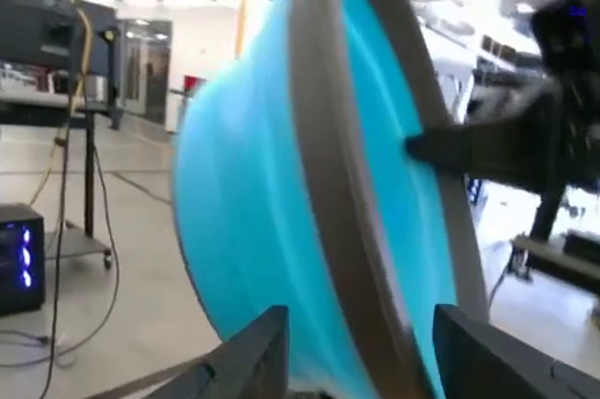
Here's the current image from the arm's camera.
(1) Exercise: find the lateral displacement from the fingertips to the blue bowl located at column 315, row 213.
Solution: Roughly 0.4 in to the left.
